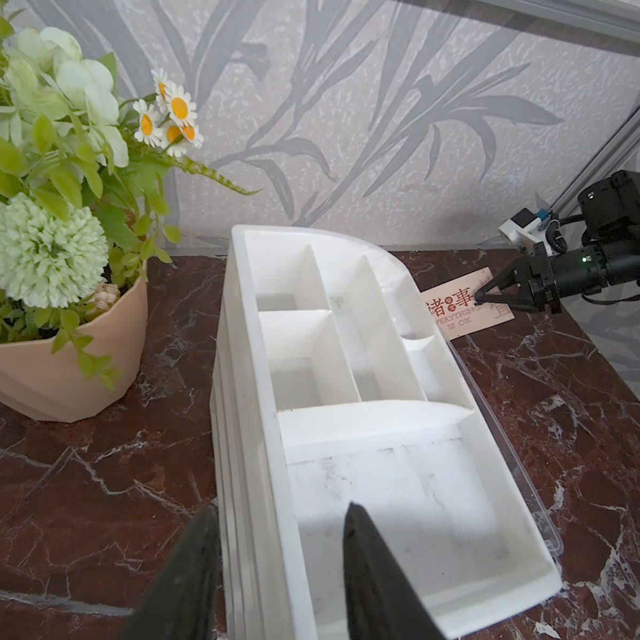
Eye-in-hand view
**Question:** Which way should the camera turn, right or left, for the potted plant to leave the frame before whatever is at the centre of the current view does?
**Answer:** Right

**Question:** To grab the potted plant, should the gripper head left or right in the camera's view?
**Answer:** Left

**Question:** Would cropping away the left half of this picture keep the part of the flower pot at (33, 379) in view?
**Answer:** No

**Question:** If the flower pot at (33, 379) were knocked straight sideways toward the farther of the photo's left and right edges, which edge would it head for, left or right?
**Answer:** Right

